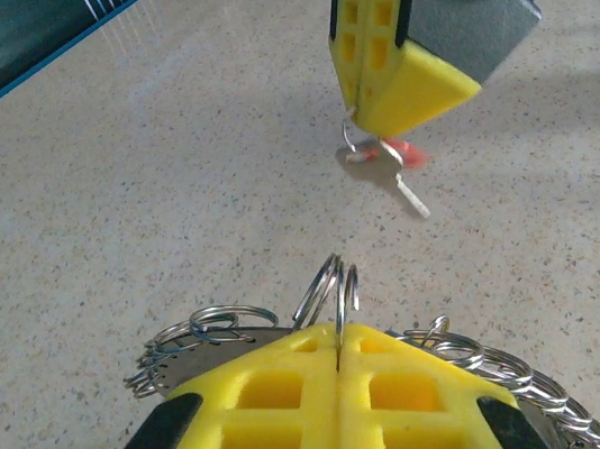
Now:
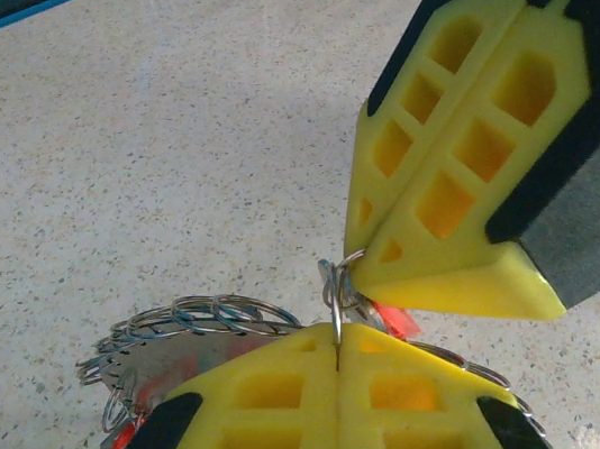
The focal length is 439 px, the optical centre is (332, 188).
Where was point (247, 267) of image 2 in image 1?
[243, 254]
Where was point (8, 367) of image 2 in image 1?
[50, 385]
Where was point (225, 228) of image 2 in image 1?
[218, 226]
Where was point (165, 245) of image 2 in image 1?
[167, 253]
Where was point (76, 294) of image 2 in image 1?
[97, 312]
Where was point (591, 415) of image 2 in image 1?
[581, 310]
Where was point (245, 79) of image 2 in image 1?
[215, 93]
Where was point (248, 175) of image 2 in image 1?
[231, 176]
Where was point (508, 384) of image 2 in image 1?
[497, 299]
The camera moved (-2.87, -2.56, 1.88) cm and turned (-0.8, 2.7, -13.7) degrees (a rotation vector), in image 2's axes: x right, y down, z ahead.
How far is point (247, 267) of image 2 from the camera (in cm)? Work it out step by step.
In image 1: (243, 254)
Lens distortion: small
Corrected for the turn = (243, 254) rotated by (0.8, -2.7, 13.7) degrees = (209, 223)
Disparity in y = 223 − 267 = -44 px
Pixels from centre = 223 − 188 = 35 px
Depth = (focal length × move down − pixels from centre × move ahead) / disparity = (439 × (-2.56) − 35 × 1.88) / (-44) = (-1123.84 − 65.8) / (-44) = -1189.64 / (-44) = 27.0 cm
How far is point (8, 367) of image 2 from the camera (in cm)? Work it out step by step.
In image 1: (50, 385)
Lens distortion: small
Corrected for the turn = (50, 385) rotated by (0.8, -2.7, 13.7) degrees = (-18, 308)
Disparity in y = 308 − 367 = -59 px
Pixels from centre = 308 − 188 = 120 px
Depth = (focal length × move down − pixels from centre × move ahead) / disparity = (439 × (-2.56) − 120 × 1.88) / (-59) = (-1123.84 − 225.6) / (-59) = -1349.44 / (-59) = 22.9 cm
